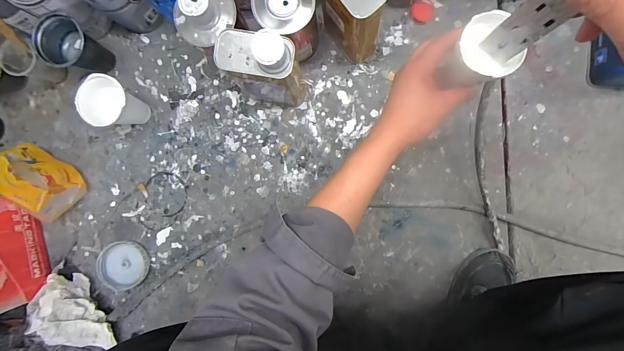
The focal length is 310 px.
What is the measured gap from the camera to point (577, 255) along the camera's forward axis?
57.7 centimetres

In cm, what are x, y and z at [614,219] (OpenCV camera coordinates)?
(59.1, 8.7, 56.8)

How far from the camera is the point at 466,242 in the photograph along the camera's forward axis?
1.960 feet

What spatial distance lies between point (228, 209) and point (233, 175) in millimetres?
73

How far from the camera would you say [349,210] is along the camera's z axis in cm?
33.6

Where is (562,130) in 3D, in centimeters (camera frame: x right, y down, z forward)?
(49.2, -8.8, 58.1)

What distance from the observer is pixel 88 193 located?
0.69 metres

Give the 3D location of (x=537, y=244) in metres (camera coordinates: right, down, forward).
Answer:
(0.446, 0.138, 0.581)

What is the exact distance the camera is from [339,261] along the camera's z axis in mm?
330

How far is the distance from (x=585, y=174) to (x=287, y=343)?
67.0 centimetres

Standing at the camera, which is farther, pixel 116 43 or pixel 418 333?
pixel 116 43

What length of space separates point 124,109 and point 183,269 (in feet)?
1.09

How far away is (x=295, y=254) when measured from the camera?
0.982 feet

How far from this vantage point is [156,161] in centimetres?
67.0

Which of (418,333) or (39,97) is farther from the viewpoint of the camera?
(39,97)

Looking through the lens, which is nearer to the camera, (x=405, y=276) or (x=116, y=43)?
(x=405, y=276)

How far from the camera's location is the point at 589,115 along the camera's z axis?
57.0 centimetres

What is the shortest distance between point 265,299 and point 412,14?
0.59 m

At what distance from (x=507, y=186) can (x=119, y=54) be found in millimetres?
849

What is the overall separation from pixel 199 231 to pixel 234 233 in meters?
0.08

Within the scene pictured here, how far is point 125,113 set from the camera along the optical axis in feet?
1.87
